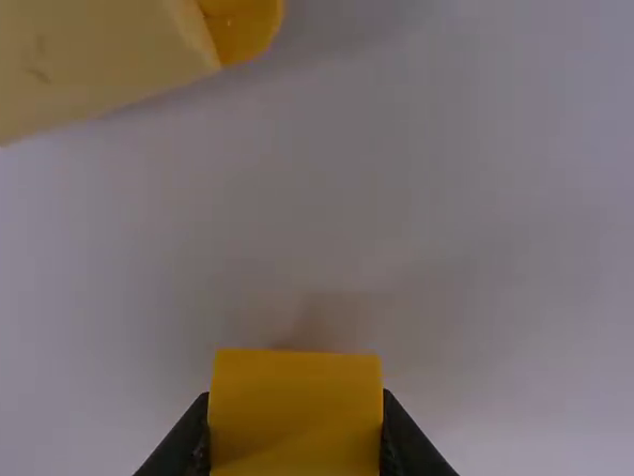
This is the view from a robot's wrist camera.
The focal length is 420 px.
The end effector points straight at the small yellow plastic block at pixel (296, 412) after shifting 0 mm to the right and 14 mm up.
